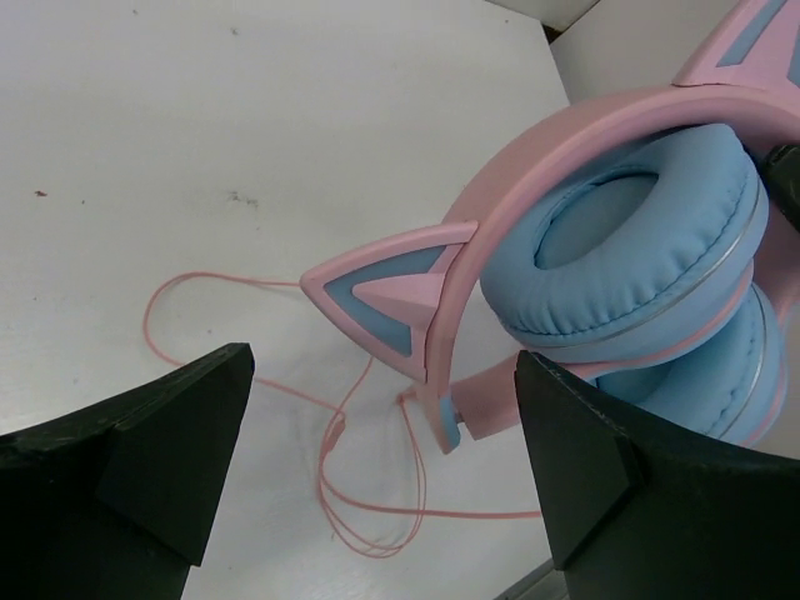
To tow the cat ear at (379, 293) farther from the headphones at (623, 238), which way should the robot drag it, right or left? left
Pushing it away from the image centre, which direction does the headphones at (623, 238) go: left or right? right
